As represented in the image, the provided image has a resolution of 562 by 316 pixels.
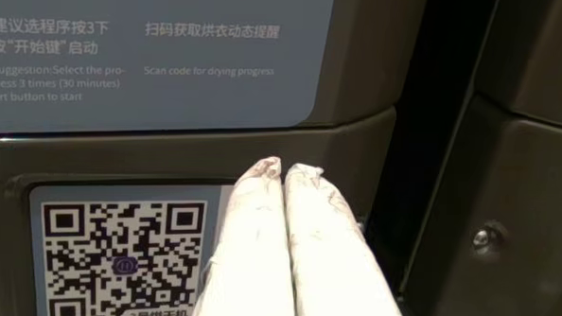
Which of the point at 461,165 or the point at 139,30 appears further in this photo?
the point at 461,165

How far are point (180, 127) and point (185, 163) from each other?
0.050 feet

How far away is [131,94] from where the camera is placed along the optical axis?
0.674 ft

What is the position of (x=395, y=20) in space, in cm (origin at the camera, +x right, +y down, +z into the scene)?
(4.1, -5.0, 23.9)

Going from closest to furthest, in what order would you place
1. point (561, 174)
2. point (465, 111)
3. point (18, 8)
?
point (18, 8) → point (561, 174) → point (465, 111)

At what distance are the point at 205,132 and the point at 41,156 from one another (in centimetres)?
5.8

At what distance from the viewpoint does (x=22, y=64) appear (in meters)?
0.189

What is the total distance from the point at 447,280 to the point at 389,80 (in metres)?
0.128

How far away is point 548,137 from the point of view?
28.2cm

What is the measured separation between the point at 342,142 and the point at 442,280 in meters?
0.125

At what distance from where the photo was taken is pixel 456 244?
0.322 m

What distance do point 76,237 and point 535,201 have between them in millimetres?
206

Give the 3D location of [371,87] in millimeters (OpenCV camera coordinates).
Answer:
(34, -27, 248)

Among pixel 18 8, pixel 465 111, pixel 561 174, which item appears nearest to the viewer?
pixel 18 8

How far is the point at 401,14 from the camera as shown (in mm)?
240

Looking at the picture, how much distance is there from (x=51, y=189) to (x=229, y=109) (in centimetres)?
6.9

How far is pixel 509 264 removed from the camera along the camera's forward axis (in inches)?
12.28

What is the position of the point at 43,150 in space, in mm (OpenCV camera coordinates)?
(-81, -3, 205)

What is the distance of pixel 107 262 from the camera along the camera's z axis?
9.34 inches

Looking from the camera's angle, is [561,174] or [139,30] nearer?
[139,30]

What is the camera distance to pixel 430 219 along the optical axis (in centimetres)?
33.5

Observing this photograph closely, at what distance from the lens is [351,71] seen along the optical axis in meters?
0.235
